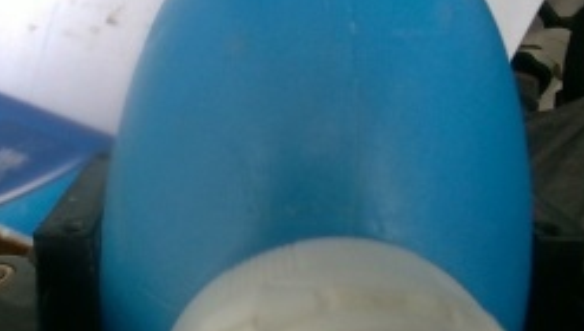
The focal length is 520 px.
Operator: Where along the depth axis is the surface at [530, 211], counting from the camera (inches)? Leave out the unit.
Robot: 3
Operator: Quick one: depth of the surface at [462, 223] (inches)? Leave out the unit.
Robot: 3
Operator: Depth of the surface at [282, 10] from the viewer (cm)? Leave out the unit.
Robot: 7
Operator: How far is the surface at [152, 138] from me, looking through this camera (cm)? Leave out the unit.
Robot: 7
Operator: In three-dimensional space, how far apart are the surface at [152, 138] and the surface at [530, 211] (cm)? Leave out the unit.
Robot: 6
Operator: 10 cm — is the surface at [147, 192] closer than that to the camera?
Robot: Yep
